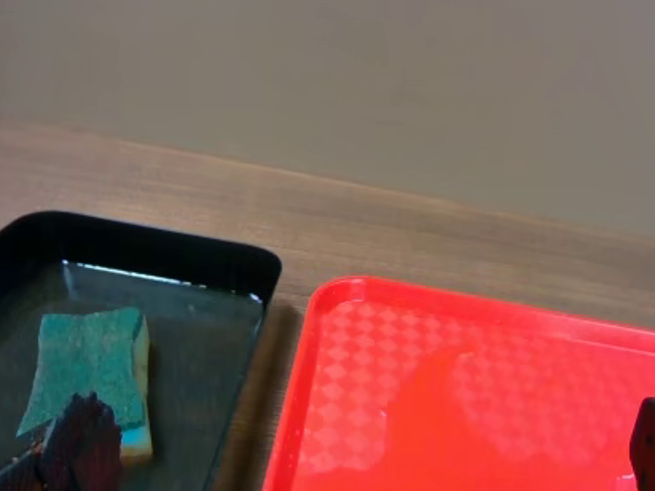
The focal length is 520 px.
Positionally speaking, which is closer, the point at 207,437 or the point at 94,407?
the point at 94,407

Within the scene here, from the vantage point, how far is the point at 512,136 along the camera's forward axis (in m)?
0.576

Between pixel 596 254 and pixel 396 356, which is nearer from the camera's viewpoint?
pixel 396 356

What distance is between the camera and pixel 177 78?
1.870 ft

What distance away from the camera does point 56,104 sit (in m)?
0.594

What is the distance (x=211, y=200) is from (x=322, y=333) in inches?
8.66

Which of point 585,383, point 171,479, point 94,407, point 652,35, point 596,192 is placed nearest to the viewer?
point 94,407

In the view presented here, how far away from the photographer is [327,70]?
0.555 meters

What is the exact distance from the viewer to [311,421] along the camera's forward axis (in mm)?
306

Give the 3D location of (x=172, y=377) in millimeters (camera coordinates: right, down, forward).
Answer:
(-92, 79, 321)

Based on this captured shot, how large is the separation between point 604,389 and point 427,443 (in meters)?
0.157

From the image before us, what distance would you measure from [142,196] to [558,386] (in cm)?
40.6

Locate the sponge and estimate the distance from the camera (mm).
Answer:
[88, 373], 280 mm

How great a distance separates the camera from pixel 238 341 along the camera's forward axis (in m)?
0.354

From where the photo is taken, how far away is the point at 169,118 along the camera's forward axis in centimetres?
59.4

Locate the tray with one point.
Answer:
[534,404]

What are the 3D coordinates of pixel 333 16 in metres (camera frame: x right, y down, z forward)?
(0.007, -0.233, 0.527)

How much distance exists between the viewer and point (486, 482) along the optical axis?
0.930ft

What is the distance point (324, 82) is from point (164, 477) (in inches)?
16.66
